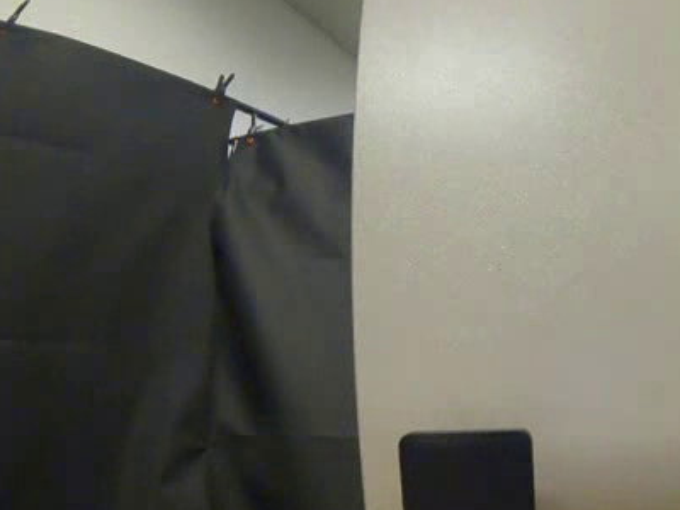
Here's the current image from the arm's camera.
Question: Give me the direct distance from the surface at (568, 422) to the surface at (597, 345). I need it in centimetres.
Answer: 3.0 cm

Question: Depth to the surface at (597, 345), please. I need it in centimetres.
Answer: 15.4 cm

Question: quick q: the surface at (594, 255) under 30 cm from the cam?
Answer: Yes

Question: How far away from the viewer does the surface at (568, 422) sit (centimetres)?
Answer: 15.0 cm

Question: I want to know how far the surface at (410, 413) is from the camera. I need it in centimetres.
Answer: 17.1 cm

